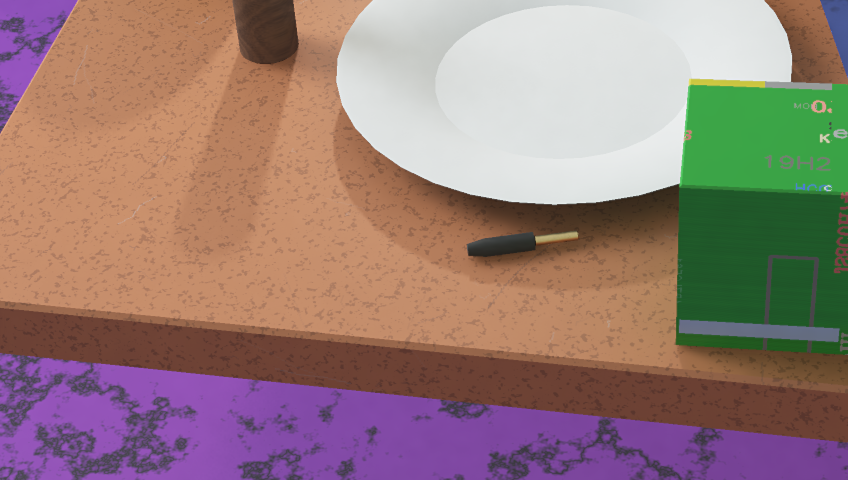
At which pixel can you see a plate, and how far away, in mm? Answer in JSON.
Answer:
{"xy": [546, 88], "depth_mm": 878}

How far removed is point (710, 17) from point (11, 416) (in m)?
1.088

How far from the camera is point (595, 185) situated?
2.666ft

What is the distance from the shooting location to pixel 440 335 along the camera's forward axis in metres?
0.772

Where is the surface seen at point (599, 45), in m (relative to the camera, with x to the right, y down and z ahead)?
(0.078, -0.086, 0.900)

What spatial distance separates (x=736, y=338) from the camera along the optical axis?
2.466ft

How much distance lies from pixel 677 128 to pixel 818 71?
0.259ft

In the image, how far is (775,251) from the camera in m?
0.721

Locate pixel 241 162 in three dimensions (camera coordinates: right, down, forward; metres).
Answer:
(-0.077, -0.033, 0.860)

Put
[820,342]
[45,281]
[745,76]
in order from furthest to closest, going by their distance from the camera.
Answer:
[745,76] > [45,281] > [820,342]

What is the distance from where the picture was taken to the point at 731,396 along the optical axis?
29.59 inches

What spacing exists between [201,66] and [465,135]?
0.135 m

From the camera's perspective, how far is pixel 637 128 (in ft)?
2.799

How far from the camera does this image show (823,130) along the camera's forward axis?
28.58 inches

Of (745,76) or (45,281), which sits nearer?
(45,281)

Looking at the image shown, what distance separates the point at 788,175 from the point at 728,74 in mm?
166

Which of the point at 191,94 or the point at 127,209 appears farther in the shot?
the point at 191,94

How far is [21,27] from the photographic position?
229.8 centimetres
